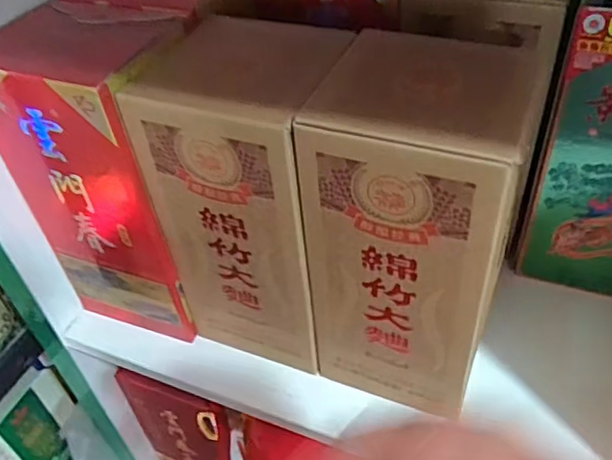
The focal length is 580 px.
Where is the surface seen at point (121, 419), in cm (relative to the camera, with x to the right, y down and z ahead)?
(-22.6, 23.1, 70.9)

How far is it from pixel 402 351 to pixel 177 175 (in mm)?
213

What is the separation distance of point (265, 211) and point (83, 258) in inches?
8.67

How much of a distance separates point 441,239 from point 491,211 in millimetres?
40

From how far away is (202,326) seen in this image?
0.550 metres

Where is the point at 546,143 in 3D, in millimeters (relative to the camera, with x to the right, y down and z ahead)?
(201, -72, 485)

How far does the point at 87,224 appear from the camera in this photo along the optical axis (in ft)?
1.600

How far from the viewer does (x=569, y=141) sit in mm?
472

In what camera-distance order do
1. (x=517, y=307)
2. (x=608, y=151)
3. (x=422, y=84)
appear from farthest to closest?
1. (x=517, y=307)
2. (x=608, y=151)
3. (x=422, y=84)

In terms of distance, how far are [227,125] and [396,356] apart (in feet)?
0.732

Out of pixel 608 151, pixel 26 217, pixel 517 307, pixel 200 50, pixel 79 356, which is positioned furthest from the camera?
pixel 79 356

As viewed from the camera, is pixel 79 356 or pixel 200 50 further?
pixel 79 356

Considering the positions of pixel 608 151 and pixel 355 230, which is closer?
pixel 355 230

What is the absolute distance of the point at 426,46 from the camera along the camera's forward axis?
0.391 metres

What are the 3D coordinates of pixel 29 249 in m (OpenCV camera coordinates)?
(-0.250, 0.017, 0.526)

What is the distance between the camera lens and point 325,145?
34.0 centimetres

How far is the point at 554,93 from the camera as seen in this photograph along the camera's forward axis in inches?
17.95

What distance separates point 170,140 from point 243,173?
0.181 ft

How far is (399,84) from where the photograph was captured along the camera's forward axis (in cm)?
36.0

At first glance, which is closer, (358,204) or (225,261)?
(358,204)

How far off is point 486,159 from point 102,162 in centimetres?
27.2

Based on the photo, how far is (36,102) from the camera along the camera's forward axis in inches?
15.78

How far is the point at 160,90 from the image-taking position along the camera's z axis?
1.239 ft
